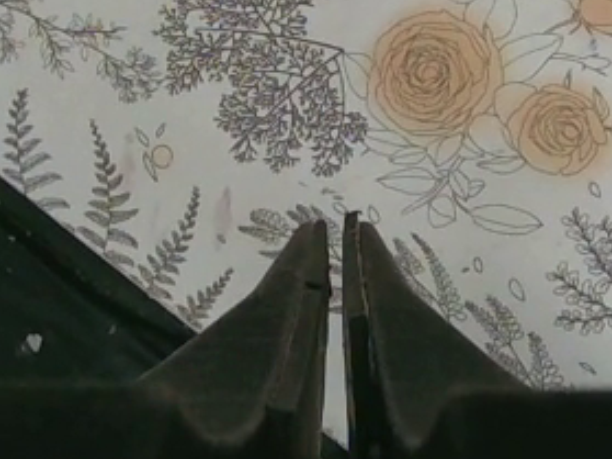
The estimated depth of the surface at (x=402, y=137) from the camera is 262 mm.
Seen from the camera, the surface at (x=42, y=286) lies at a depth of 293 mm.
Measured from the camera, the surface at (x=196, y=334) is 96 mm away.
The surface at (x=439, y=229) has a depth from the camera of 259 mm.
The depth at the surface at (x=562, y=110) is 250 mm.
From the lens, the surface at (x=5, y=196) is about 297 mm away.
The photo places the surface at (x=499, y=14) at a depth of 254 mm.
